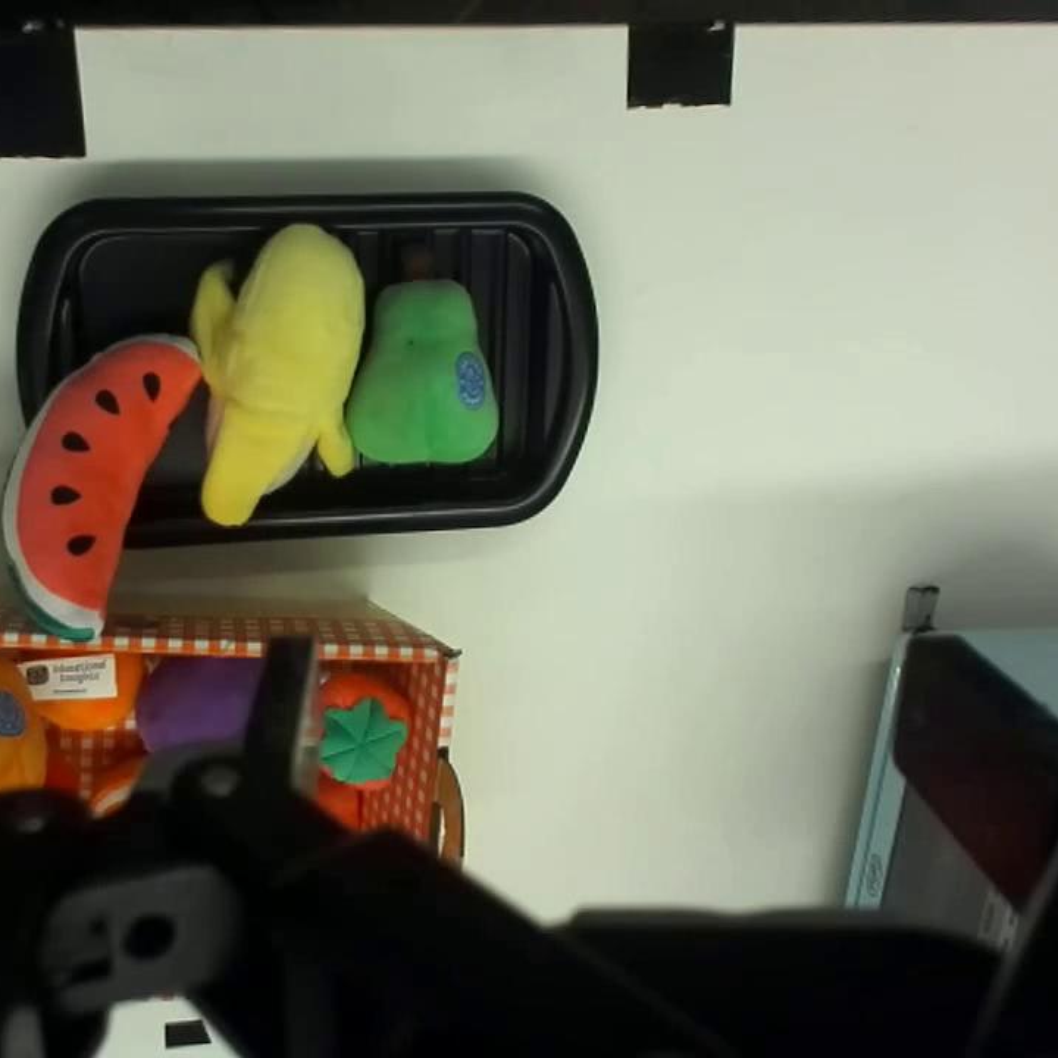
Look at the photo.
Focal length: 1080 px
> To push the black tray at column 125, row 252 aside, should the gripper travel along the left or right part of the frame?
left
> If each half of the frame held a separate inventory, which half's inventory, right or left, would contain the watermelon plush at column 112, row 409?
left
